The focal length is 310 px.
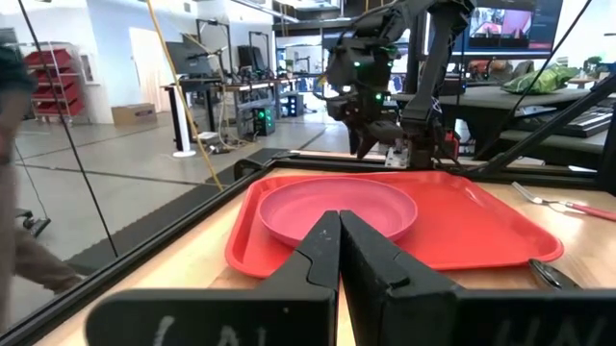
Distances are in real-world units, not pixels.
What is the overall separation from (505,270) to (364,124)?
0.315 m

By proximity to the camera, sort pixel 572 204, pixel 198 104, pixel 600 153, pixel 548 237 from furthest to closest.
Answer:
pixel 198 104 > pixel 600 153 > pixel 572 204 > pixel 548 237

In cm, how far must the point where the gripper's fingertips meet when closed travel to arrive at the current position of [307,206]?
46.6

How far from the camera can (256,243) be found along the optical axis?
459 mm

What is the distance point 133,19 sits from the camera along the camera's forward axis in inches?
204.71

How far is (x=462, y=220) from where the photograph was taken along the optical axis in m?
0.507

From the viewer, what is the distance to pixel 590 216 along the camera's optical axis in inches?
20.64

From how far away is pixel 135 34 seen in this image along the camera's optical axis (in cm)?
521.9

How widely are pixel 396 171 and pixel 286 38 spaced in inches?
187.68

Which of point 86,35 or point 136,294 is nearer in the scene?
point 136,294

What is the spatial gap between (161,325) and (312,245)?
0.149 ft

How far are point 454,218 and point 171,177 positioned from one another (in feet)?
9.784

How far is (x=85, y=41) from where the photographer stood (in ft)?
16.094

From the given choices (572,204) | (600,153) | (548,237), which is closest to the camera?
(548,237)

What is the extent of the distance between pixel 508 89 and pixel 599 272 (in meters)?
0.907

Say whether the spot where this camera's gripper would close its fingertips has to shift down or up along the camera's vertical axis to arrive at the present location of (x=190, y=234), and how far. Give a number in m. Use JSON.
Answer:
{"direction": "down", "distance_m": 0.074}

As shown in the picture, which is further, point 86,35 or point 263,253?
point 86,35

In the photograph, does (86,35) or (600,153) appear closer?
(600,153)

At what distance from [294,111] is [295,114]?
9.2 cm

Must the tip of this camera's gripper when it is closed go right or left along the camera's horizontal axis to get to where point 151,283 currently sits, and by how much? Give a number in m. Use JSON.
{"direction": "left", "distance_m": 0.203}

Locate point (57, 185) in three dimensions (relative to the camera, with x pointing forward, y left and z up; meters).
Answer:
(3.068, 2.521, -0.090)

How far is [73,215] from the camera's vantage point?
2.416 metres

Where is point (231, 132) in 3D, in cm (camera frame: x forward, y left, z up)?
(447.9, 113.5, 63.1)

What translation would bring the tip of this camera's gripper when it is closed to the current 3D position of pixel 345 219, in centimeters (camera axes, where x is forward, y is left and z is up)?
(-1.2, -0.1, 0.5)

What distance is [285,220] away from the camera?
0.526 meters

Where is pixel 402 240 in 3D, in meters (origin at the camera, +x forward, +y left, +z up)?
(0.458, -0.136, -0.095)

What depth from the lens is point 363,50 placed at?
20.37 inches
